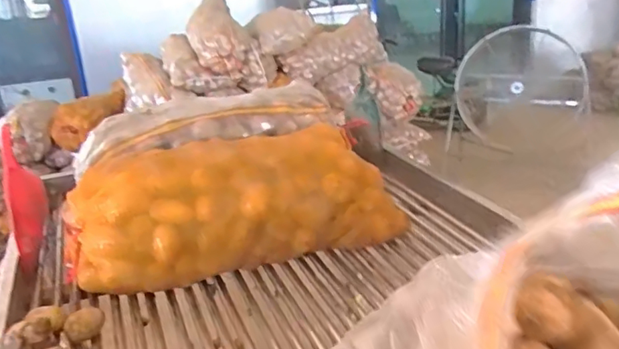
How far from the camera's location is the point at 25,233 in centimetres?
112.5

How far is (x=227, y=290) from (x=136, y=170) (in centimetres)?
29.6

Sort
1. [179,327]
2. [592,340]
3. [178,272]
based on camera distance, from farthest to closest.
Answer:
1. [178,272]
2. [179,327]
3. [592,340]

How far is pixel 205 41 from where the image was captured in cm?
281.1

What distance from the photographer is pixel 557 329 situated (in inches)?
16.22

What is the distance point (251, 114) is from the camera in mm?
1387

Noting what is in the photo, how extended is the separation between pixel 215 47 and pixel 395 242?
1.969 meters

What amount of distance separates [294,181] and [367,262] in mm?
239

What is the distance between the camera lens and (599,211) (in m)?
0.404

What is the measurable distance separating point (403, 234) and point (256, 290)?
357 mm

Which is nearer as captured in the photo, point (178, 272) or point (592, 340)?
point (592, 340)

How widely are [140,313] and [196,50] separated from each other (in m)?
2.042

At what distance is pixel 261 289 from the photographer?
1080 mm

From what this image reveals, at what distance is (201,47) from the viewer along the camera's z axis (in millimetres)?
2818

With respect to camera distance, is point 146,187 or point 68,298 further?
point 68,298

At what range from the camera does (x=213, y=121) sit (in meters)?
1.352

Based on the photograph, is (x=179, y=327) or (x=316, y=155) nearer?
(x=179, y=327)

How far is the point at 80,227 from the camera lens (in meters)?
1.041

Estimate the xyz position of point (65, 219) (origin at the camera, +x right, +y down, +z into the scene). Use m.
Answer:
(-0.495, 0.091, 1.088)

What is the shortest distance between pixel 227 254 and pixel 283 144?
267 millimetres

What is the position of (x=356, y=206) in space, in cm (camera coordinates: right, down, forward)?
(10.0, 6.9, 114.3)

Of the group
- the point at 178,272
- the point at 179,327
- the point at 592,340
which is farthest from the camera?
the point at 178,272

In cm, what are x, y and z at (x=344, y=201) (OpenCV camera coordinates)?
(7.3, 5.6, 112.7)
